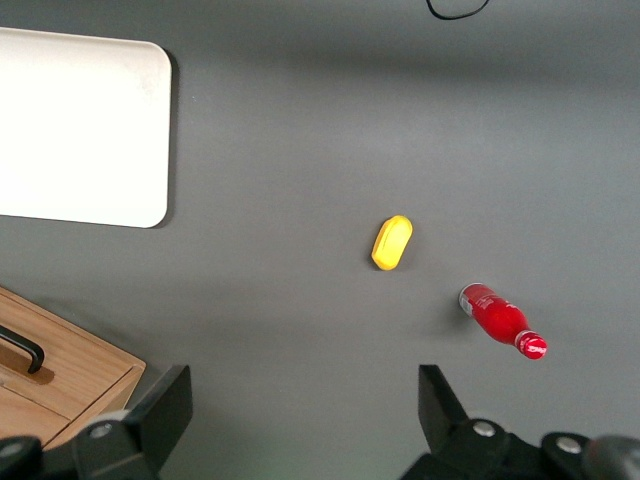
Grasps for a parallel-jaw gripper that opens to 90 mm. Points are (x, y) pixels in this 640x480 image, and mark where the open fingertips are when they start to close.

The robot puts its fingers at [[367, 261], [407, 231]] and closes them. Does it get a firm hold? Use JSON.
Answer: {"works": false, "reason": "finger_hits_object"}

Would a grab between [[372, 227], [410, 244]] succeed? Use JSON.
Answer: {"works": true}

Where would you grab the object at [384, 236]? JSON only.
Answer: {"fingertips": [[387, 212], [395, 269]]}

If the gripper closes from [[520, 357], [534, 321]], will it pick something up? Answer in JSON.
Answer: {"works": true}

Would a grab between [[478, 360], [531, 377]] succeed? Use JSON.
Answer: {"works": false, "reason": "misses"}

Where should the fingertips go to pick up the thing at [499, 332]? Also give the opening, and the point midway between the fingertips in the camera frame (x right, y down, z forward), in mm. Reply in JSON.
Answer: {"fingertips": [[505, 351], [532, 319]], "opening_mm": 49, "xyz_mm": [231, 113, 455]}

